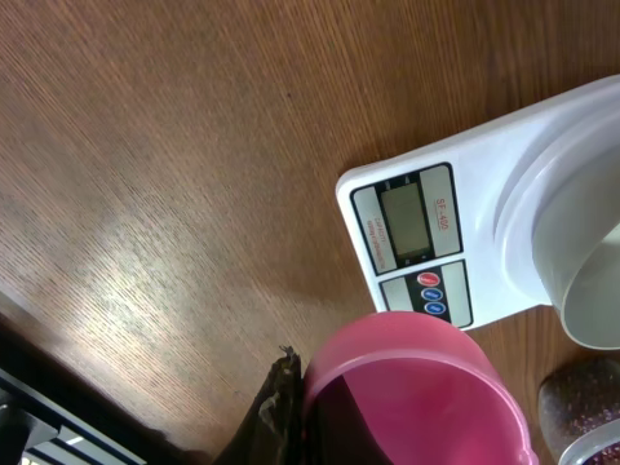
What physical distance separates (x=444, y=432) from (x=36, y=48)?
0.698ft

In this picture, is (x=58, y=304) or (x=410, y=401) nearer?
(x=410, y=401)

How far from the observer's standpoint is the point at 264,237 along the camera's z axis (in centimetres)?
25.3

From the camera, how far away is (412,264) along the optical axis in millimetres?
262

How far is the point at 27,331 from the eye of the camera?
0.266 meters

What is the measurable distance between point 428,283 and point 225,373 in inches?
6.61

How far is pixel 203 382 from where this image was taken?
0.324 meters

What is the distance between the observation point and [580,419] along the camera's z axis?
0.363m

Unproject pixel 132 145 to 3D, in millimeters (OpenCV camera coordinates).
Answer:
(-88, -43, 208)

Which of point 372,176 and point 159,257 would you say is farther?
point 159,257

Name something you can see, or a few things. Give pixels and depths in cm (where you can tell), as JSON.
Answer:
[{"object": "white scale", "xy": [488, 182], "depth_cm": 22.9}, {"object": "pink scoop", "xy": [417, 389]}, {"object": "wooden table", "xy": [134, 194], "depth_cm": 22.3}]

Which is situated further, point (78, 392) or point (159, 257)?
point (78, 392)

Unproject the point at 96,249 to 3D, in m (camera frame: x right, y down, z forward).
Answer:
(-0.122, 0.010, 0.239)

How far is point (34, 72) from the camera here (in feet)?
0.598

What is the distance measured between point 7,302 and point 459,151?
0.273 meters

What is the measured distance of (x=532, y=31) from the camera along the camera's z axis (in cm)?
20.8

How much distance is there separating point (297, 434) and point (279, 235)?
19.3cm

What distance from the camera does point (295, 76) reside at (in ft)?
0.663
